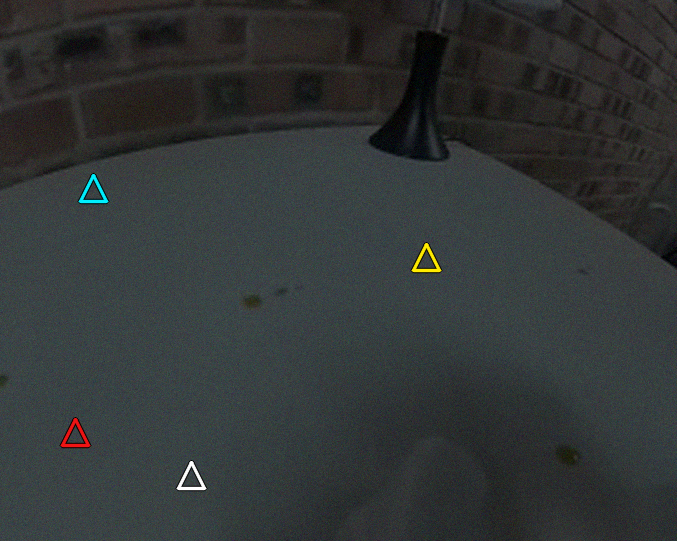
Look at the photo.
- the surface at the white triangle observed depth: 12cm
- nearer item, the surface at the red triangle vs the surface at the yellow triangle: the surface at the red triangle
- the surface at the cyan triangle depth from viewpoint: 33cm
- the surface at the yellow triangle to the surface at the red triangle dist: 22cm
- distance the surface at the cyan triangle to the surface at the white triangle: 30cm
